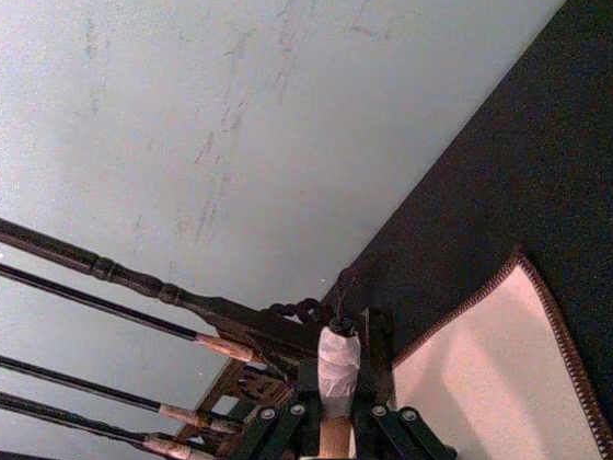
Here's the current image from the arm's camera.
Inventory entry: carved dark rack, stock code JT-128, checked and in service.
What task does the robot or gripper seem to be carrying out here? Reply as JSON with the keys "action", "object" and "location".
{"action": "taking down or hanging up", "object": "brush-like item with a pale end and a dark loop", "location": "dark carved rack"}

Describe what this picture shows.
A tilted close-up shows a black gripper holding a pale-ended, brush-like item beside a dark carved rack with similar slender items hanging from it, with a pale stitched-edge cloth on a black surface and a scuffed light grey wall.

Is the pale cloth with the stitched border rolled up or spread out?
Spread out

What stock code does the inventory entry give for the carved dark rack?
The stock code for the rack is JT-128.

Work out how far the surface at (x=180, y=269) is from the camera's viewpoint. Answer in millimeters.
Depth: 495 millimeters.

